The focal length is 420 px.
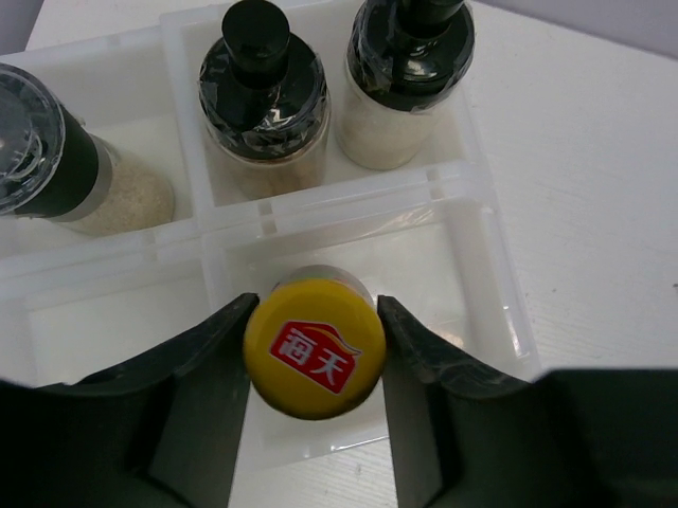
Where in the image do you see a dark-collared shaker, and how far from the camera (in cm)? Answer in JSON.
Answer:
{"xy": [42, 148], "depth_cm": 16.3}

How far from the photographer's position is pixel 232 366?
11.4cm

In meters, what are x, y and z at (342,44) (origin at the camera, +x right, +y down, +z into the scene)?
(0.007, -0.128, 0.248)

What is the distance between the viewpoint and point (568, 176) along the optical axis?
301 millimetres

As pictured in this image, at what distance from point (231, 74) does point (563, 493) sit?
182mm

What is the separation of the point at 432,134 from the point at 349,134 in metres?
0.06

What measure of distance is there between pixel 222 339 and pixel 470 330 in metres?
0.23

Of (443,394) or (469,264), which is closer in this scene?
(443,394)

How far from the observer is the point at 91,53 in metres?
0.23

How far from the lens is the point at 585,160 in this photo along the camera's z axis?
303 millimetres

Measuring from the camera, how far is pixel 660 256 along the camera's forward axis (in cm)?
29.7

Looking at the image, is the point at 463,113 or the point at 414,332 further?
the point at 463,113

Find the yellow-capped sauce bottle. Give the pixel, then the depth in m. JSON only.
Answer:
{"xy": [314, 348], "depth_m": 0.099}

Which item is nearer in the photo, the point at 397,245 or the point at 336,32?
the point at 336,32

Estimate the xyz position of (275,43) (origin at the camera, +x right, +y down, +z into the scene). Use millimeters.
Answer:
(-21, -80, 154)

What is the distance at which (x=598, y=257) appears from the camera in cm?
29.6

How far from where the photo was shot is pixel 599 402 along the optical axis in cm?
3.2

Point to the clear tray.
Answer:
(498,307)

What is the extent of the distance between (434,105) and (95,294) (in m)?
0.25

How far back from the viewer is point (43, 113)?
0.16 meters
